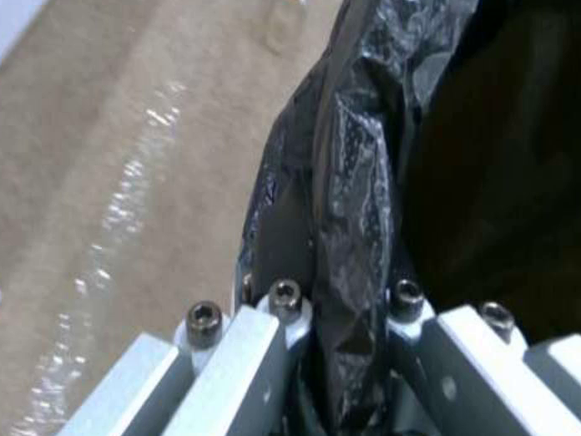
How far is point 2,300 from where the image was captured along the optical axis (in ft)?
1.53

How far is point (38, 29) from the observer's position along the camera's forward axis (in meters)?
0.60

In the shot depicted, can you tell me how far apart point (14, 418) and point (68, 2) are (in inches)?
18.67

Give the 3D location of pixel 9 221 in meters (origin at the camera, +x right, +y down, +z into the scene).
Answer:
(-0.351, 0.004, 0.499)

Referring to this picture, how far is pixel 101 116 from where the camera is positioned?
0.59 m

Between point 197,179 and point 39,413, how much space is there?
0.974ft

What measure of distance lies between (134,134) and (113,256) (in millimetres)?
148

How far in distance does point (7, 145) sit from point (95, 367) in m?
0.26

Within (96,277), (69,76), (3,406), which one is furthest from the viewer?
(69,76)

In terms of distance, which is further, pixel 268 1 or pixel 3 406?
pixel 268 1

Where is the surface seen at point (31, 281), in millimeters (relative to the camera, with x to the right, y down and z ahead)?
(-313, 57, 486)

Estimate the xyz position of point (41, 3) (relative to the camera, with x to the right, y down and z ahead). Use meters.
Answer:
(-0.378, -0.244, 0.598)

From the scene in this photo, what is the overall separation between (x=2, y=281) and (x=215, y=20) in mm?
468

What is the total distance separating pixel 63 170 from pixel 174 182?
0.15 m

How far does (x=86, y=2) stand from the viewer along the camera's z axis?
25.75 inches

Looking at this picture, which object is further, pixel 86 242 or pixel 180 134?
pixel 180 134

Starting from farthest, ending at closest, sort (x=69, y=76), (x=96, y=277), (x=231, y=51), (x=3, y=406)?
1. (x=231, y=51)
2. (x=69, y=76)
3. (x=96, y=277)
4. (x=3, y=406)

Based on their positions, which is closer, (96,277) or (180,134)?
(96,277)

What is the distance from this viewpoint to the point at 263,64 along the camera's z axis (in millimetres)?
742

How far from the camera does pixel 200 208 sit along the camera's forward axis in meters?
0.60

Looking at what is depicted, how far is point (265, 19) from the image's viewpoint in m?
0.78

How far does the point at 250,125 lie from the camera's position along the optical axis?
682 millimetres

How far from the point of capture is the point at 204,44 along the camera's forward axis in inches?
27.80
